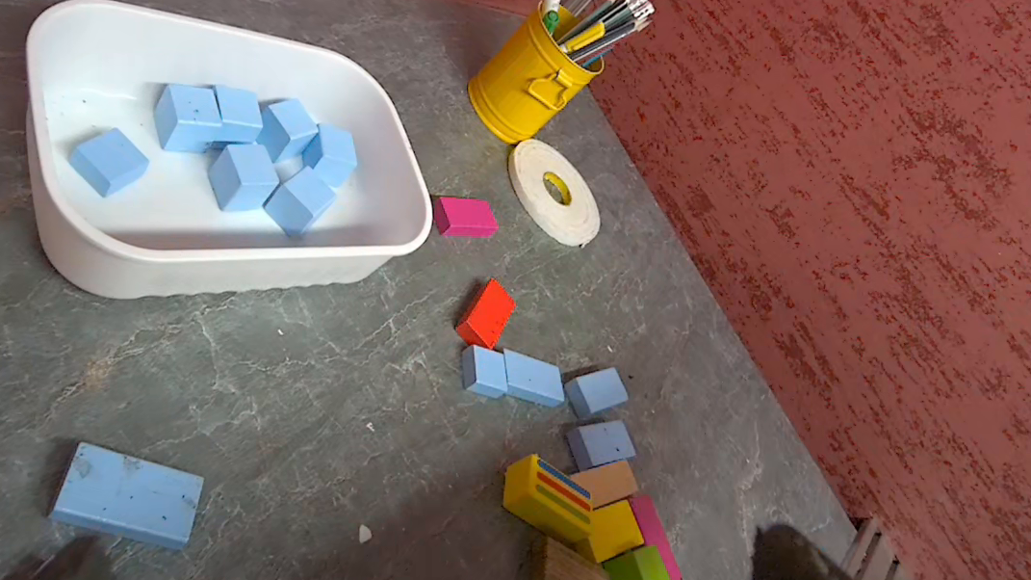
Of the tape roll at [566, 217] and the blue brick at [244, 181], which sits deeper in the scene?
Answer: tape roll
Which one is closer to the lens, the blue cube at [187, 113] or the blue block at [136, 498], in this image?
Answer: blue block
